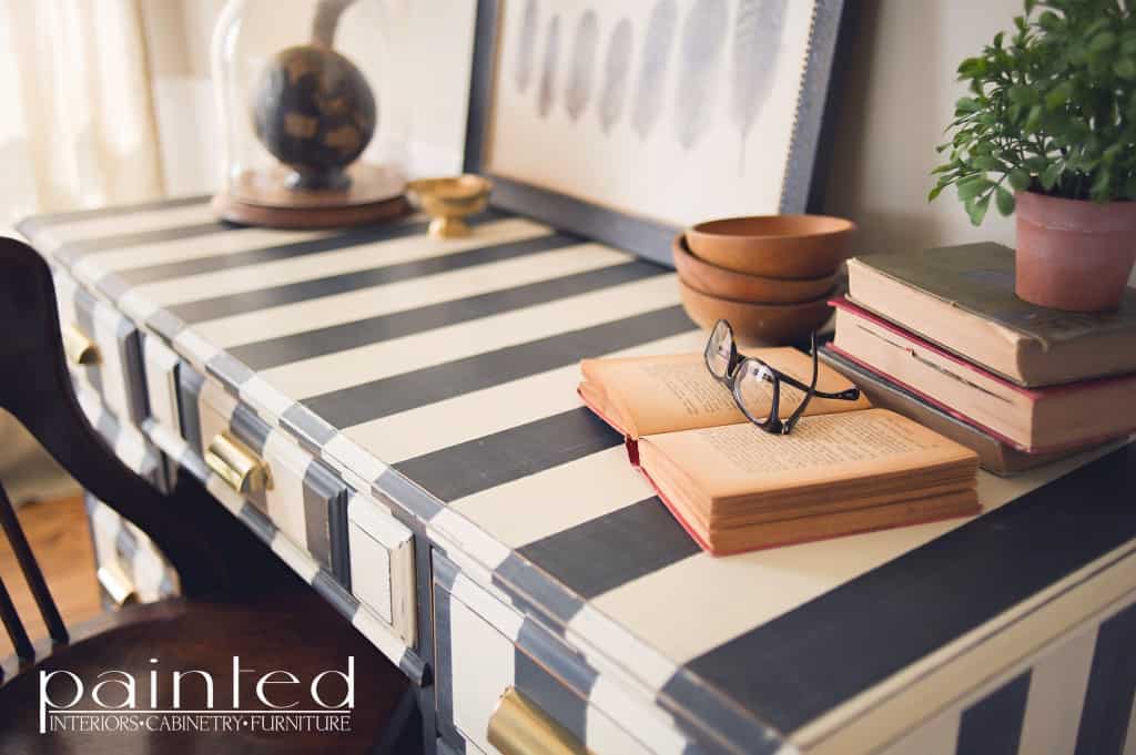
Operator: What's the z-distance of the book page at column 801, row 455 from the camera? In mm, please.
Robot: 1034 mm
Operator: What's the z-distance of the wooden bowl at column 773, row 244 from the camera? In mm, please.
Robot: 1244 mm
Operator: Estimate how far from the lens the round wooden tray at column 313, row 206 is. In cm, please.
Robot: 163.9 cm
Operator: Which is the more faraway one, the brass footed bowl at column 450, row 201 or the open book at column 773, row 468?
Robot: The brass footed bowl
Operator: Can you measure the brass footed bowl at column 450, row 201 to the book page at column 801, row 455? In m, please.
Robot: 0.669 m
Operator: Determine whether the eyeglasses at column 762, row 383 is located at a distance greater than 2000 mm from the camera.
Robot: No
